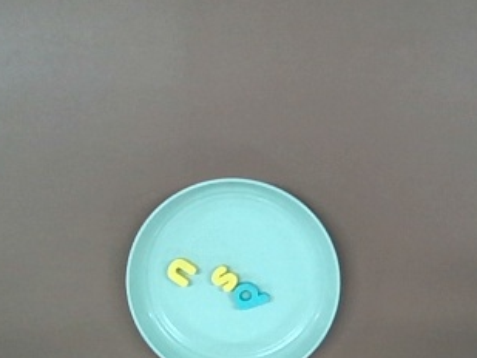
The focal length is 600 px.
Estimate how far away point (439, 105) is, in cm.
55.3
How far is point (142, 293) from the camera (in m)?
0.57
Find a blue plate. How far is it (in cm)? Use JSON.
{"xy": [247, 335], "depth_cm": 58.3}
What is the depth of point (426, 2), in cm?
53.9
